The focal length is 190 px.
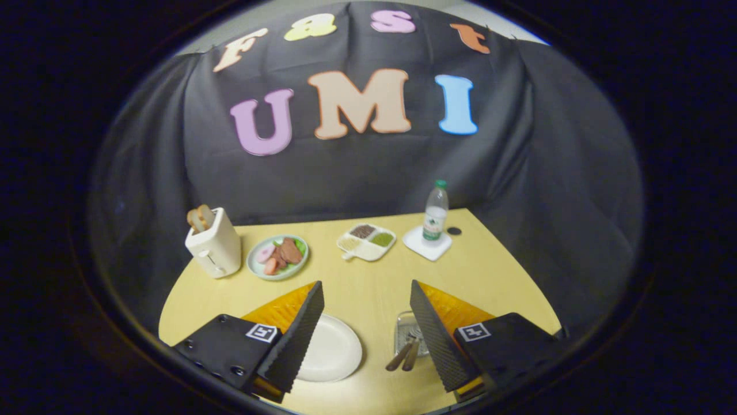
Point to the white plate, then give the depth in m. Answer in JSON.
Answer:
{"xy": [329, 351], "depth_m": 0.262}

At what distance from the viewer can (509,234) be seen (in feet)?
3.14

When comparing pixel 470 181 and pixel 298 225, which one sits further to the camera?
pixel 470 181

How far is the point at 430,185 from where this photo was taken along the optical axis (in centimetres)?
80.1

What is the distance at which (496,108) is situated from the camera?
0.60 metres

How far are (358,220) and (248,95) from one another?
2.596ft

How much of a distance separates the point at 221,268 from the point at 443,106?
3.373ft

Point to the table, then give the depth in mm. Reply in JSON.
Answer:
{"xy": [368, 288], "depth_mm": 434}

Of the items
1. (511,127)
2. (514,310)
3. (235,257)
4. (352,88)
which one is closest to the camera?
(514,310)

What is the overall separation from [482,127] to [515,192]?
45.0cm

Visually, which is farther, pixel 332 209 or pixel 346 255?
pixel 332 209

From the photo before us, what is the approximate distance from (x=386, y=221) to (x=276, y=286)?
18.70 inches

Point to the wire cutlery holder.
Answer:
(407, 329)

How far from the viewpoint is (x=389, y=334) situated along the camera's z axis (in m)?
0.31

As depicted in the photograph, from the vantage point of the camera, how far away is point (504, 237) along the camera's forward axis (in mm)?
970

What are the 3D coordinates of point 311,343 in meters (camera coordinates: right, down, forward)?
(-0.123, 0.293, 0.276)

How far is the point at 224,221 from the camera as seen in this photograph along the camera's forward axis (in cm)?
47.6

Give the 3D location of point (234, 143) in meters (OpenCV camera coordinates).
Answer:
(-0.615, -0.362, 0.610)

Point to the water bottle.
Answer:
[435, 211]

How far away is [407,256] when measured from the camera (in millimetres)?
543

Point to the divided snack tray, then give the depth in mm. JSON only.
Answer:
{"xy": [366, 241], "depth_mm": 593}

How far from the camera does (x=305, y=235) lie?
64.6 centimetres
